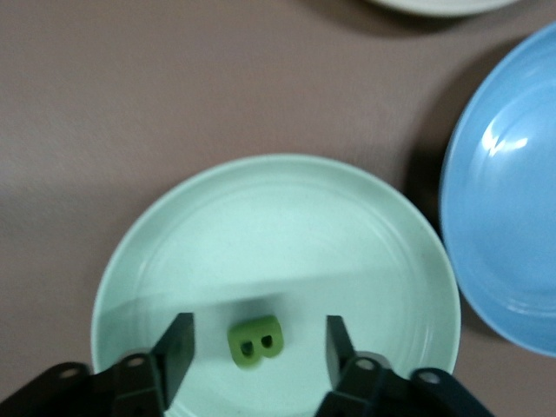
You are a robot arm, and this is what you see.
<question>Which sits closer to the camera, the spot at column 466, row 121 or the spot at column 514, row 208, in this frame?</question>
<answer>The spot at column 466, row 121.</answer>
<question>Depth reading at the plate located at column 278, row 226?</question>
<answer>18.4cm.</answer>
<question>Judge whether the spot at column 398, row 62 lies more than 40cm away from the camera. Reply YES or NO.</question>
<answer>NO.</answer>
<question>How far does the spot at column 398, row 62 sit from the plate located at column 278, row 226?</question>
<answer>11.4cm.</answer>
<question>what depth is the spot at column 71, row 146 at</question>
<answer>17.7cm.</answer>
<question>Estimate depth: the spot at column 273, row 69.</question>
<answer>18.2cm.</answer>
<question>At what distance from the camera does the spot at column 192, row 157 appear?</question>
<answer>18.4cm.</answer>
